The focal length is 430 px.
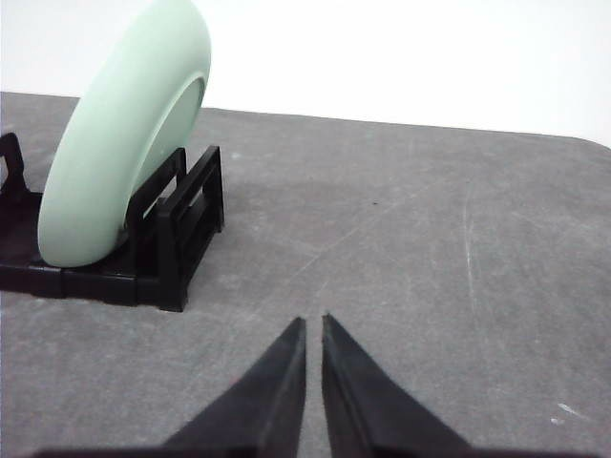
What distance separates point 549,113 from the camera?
69.7 cm

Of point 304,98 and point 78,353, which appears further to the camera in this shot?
point 304,98

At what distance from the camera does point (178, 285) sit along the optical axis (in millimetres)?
295

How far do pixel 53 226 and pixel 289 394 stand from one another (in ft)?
0.661

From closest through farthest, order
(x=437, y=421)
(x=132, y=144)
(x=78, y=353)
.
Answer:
(x=437, y=421), (x=132, y=144), (x=78, y=353)

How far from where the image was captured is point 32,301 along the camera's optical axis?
0.988 ft

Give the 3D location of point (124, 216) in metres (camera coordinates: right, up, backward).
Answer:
(-0.117, 0.007, -0.268)

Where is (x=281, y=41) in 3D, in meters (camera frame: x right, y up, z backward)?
(-0.050, 0.288, -0.669)

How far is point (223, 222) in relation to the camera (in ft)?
1.335

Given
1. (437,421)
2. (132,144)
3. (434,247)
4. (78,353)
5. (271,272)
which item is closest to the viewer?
(437,421)

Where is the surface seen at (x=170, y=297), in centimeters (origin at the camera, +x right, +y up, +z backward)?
(-9.9, -4.8, -29.9)

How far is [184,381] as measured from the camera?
25.3 cm

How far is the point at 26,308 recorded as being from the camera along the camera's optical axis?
0.295 metres

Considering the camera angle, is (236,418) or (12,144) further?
(12,144)

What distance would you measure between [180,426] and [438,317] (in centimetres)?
18.7

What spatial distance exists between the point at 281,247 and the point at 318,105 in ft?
1.315

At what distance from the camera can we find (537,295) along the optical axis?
34.5 centimetres

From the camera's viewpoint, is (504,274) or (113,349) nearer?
(113,349)

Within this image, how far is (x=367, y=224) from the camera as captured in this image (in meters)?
0.422

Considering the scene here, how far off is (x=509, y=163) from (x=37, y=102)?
71.2 centimetres

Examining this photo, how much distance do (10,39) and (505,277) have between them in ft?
2.622

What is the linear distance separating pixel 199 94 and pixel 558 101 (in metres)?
0.609

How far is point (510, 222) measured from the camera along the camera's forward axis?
1.462 ft
